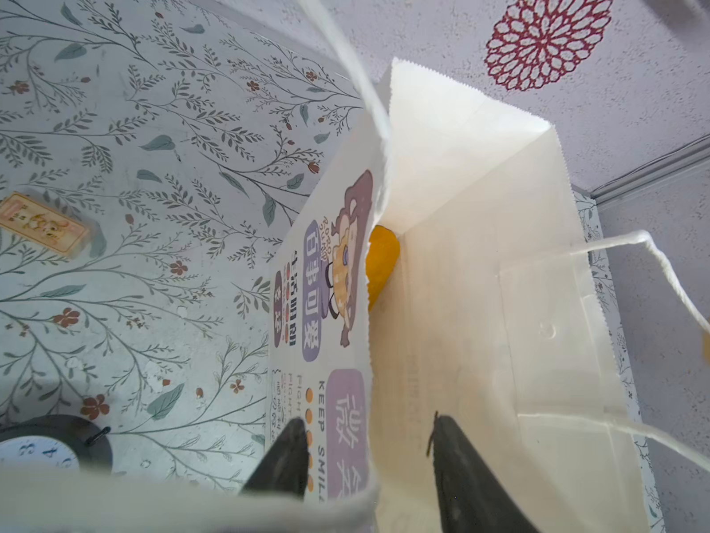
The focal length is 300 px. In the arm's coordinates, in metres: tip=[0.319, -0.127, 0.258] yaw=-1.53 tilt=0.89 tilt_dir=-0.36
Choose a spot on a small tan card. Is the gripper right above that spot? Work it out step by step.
Small tan card: at (22, 215)
Where the gripper would land: (357, 430)
Error right in the image ~ -0.212 m
Error up in the image ~ 0.138 m
Image right, in the arm's axes = (cos(yaw), sin(yaw)) = (cos(-1.53), sin(-1.53)) = (0.041, -0.999)
Image up, in the arm's axes = (-sin(yaw), cos(yaw)) = (0.999, 0.041)
Move = error right * image right + error up * image up = -0.212 * (0.041, -0.999) + 0.138 * (0.999, 0.041) = (0.129, 0.217) m
Goal = tip + move = (0.319, -0.127) + (0.129, 0.217) = (0.448, 0.090) m
Length of the move = sqrt(0.129**2 + 0.217**2) = 0.252 m
Lined up (within 0.02 m)? 0.252 >= 0.02, so no
